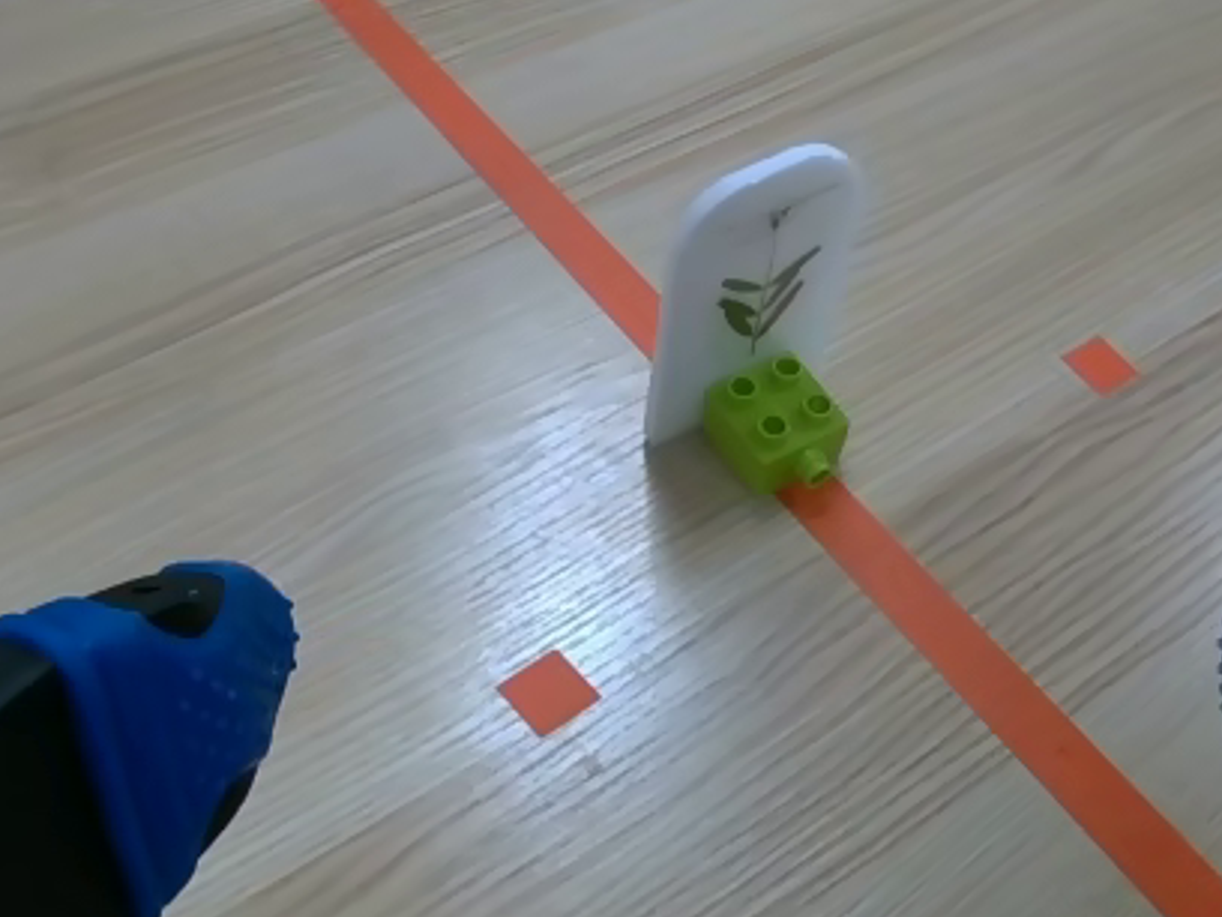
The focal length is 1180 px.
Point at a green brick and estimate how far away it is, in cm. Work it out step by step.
Pixel: (780, 430)
Edge pixels: (734, 376), (822, 482)
Apparent span = √((822 − 734)² + (482 − 376)²) = 138 px
Physical span ≈ 4.1 cm
Depth = focal length × physical span / apparent span = 1180 × 4.1 / 138 = 35.1 cm
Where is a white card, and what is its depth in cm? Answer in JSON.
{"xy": [759, 265], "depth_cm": 31.3}
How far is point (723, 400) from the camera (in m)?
0.344
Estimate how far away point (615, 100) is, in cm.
43.8
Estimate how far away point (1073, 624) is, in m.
0.331
